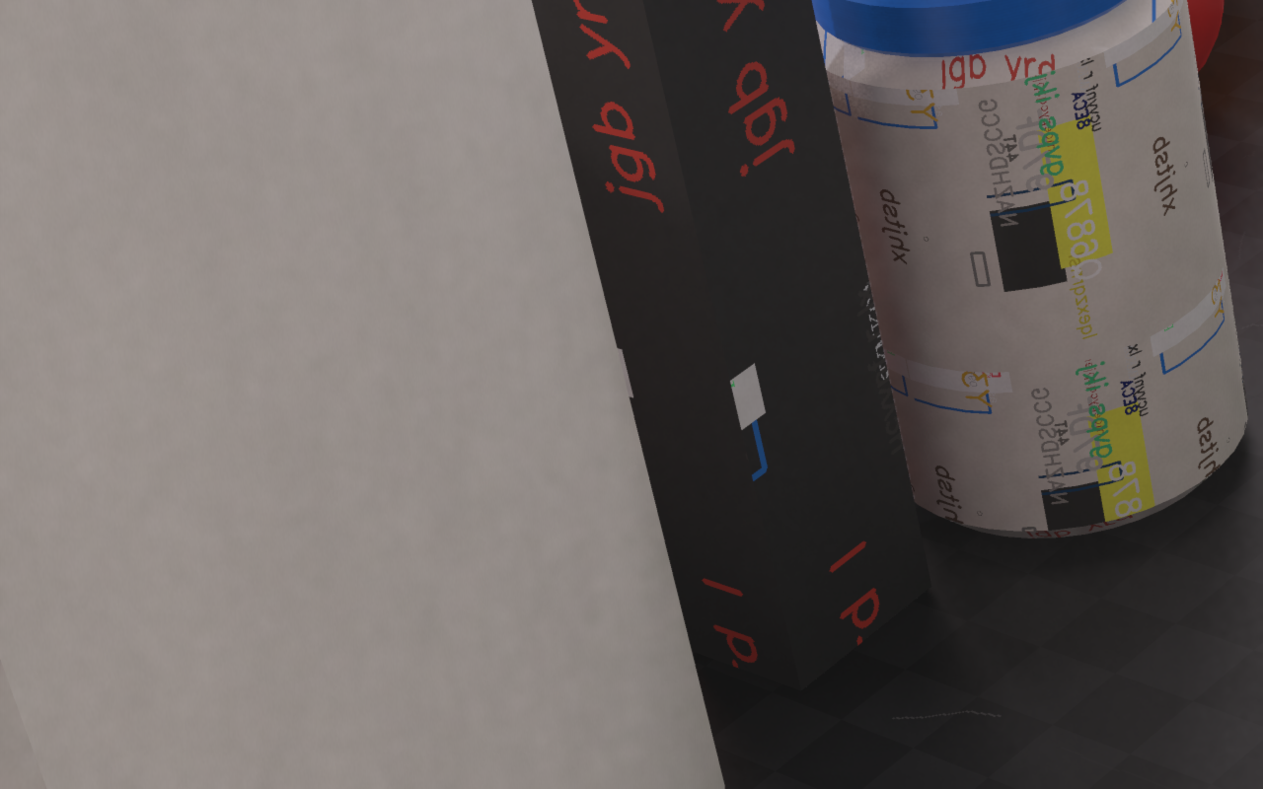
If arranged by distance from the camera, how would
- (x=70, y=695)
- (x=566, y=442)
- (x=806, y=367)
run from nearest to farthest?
(x=70, y=695)
(x=566, y=442)
(x=806, y=367)

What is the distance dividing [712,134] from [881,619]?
0.14m

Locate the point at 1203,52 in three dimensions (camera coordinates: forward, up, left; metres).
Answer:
(0.997, 0.095, -0.158)

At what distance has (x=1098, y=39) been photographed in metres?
0.78

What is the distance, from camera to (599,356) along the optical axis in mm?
714

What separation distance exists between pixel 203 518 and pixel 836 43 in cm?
35.7

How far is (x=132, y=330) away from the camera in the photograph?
0.46 m

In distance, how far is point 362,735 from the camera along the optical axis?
0.53m

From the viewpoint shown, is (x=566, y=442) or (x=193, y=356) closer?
(x=193, y=356)

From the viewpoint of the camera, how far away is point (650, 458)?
2.639 ft

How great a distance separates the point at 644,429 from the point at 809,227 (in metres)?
0.06

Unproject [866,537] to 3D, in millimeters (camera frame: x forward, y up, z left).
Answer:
(813, -32, -53)

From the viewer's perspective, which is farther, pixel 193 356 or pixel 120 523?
pixel 193 356

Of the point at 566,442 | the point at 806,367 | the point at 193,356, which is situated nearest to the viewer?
the point at 193,356

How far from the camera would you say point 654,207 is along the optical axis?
757mm

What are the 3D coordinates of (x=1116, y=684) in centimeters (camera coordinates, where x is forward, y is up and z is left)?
(78.6, -6.3, -10.6)

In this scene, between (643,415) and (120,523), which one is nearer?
(120,523)

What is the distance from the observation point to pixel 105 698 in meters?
0.43

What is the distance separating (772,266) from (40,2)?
1.142 ft

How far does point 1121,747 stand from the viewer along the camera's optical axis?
2.513ft

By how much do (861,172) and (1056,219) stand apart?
0.150 ft

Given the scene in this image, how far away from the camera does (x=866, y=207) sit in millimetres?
813

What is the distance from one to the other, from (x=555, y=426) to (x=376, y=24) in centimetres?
11.2
